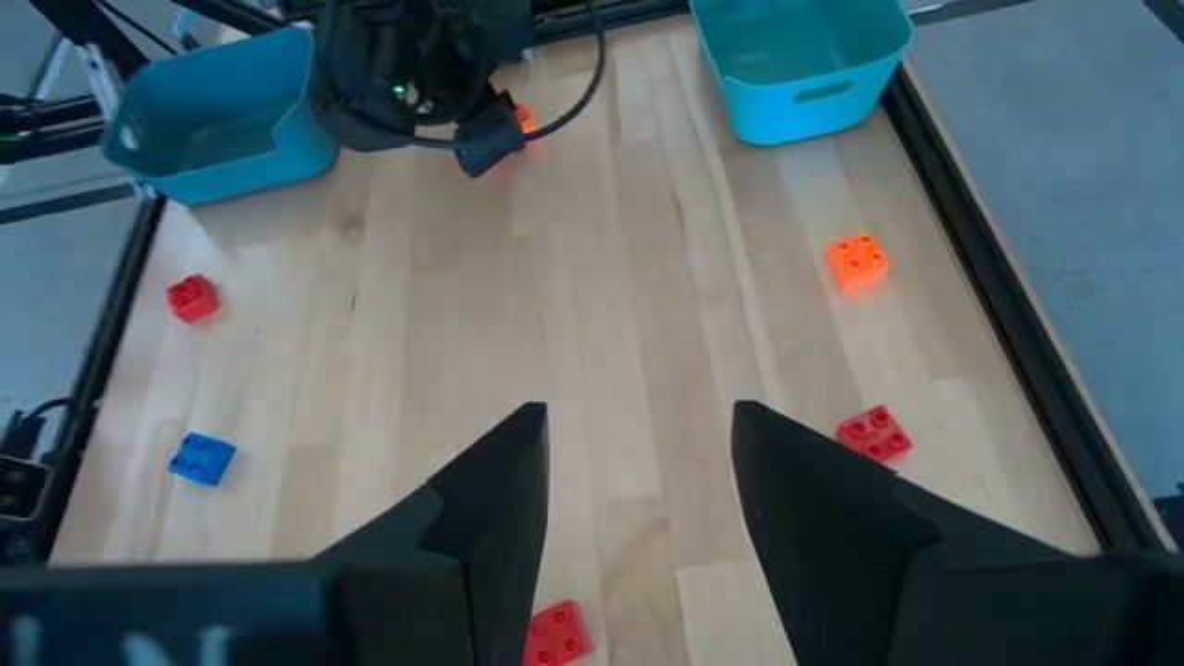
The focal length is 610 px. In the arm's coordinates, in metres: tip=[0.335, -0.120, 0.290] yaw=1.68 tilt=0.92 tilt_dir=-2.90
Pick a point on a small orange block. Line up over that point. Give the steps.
Small orange block: at (857, 259)
Where the gripper would land: (695, 615)
Error right in the picture ≈ 0.138 m
Error up in the picture ≈ 0.230 m
Picture right, in the arm's axes = (cos(yaw), sin(yaw)) = (cos(1.68), sin(1.68)) = (-0.109, 0.994)
Picture up, in the arm's axes = (-sin(yaw), cos(yaw)) = (-0.994, -0.109)
Move = error right × picture right + error up × picture up = 0.138 × (-0.109, 0.994) + 0.230 × (-0.994, -0.109) = (-0.244, 0.112) m
Goal = tip + move = (0.335, -0.120) + (-0.244, 0.112) = (0.091, -0.008) m
Length of the move = √((-0.244)² + 0.112²) = 0.268 m
Lined up before the move (within 0.02 m)? 0.268 ≥ 0.02, so no
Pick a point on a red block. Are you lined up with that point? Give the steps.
Red block: at (870, 433)
Where the gripper would land: (695, 615)
Error right in the picture ≈ 0.120 m
Error up in the picture ≈ 0.101 m
Picture right, in the arm's axes = (cos(yaw), sin(yaw)) = (cos(1.68), sin(1.68)) = (-0.109, 0.994)
Picture up, in the arm's axes = (-sin(yaw), cos(yaw)) = (-0.994, -0.109)
Move = error right × picture right + error up × picture up = 0.120 × (-0.109, 0.994) + 0.101 × (-0.994, -0.109) = (-0.113, 0.108) m
Goal = tip + move = (0.335, -0.120) + (-0.113, 0.108) = (0.222, -0.012) m
Length of the move = √((-0.113)² + 0.108²) = 0.156 m
Lined up (within 0.02 m)? 0.156 ≥ 0.02, so no
